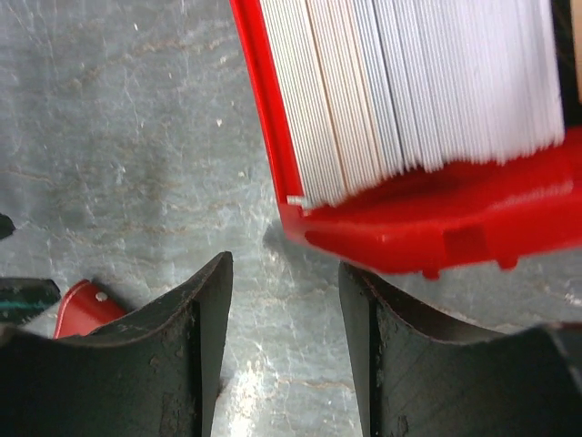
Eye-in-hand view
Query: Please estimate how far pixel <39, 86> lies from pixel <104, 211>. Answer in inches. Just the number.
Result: 3.1
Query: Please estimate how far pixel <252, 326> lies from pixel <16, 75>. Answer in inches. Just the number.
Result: 7.7
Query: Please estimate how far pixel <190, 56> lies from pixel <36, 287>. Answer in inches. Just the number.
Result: 4.9
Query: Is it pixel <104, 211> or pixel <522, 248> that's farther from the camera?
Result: pixel <104, 211>
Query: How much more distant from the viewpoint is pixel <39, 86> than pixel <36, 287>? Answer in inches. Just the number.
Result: 1.7
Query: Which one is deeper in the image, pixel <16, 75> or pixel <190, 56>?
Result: pixel <16, 75>
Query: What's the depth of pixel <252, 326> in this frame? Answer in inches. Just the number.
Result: 7.2
